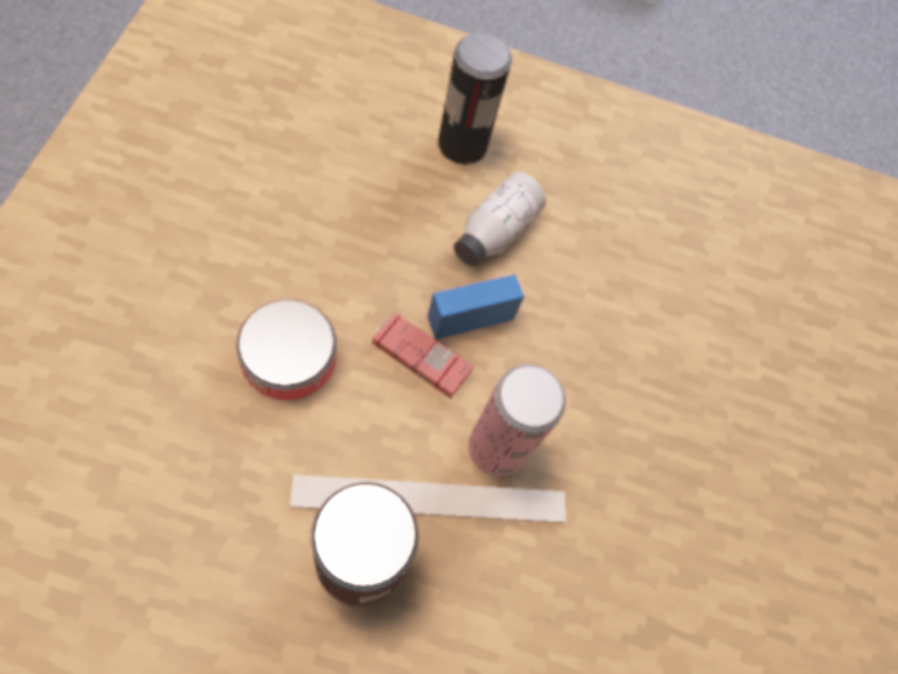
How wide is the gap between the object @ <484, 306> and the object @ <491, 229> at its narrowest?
3.1 cm.
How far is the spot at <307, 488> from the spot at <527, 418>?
20.4 cm.
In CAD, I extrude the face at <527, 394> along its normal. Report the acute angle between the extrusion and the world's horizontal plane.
90 deg.
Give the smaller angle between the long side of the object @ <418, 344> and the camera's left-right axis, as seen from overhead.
35 deg.
